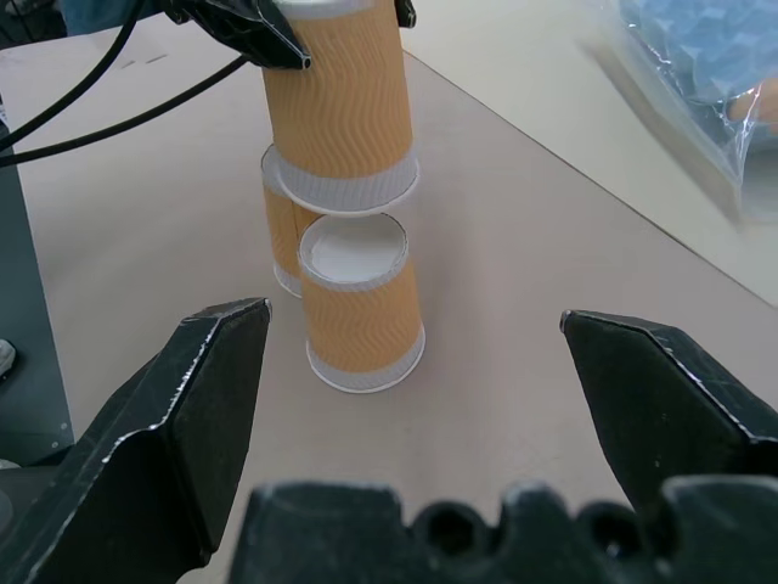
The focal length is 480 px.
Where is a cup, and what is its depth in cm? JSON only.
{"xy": [360, 297], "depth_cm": 21.5}
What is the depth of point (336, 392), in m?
0.268
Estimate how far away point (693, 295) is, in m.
0.307
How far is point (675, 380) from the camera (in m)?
0.068
